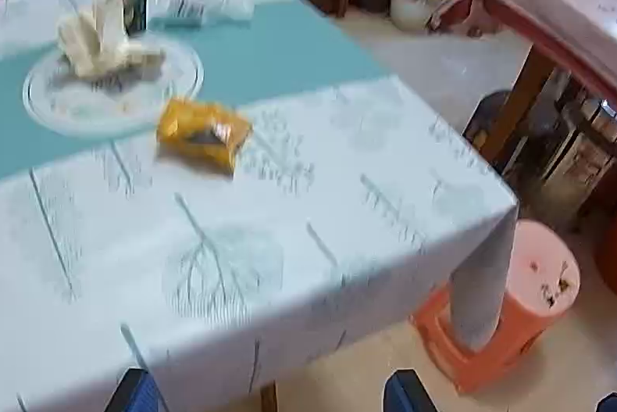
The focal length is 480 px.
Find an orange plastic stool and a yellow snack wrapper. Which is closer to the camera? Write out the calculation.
Orange plastic stool: pixel (541, 288), depth ≈ 87.0 cm
Yellow snack wrapper: pixel (212, 133), depth ≈ 40.8 cm
Comparison: 40.8 < 87.0
Closer: yellow snack wrapper
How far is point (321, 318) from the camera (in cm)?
40.1
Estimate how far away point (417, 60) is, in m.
1.91
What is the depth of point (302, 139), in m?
0.47
